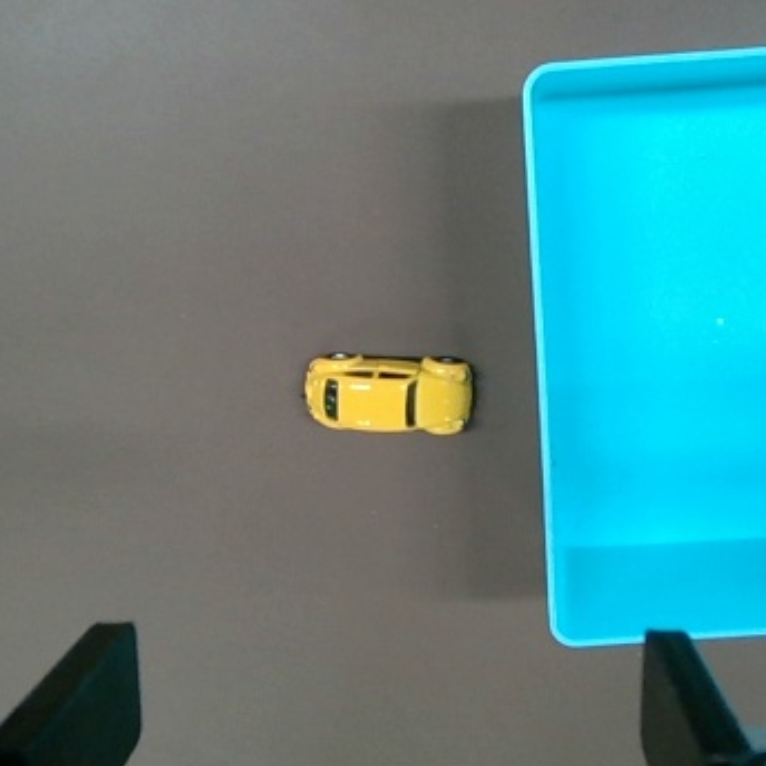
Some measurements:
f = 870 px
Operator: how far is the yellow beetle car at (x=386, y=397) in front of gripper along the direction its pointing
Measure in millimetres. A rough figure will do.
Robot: 369
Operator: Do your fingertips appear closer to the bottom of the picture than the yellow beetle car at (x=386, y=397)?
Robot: yes
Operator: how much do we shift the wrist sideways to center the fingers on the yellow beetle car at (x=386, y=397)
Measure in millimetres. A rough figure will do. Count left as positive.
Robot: 28
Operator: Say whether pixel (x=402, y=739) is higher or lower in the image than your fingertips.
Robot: lower
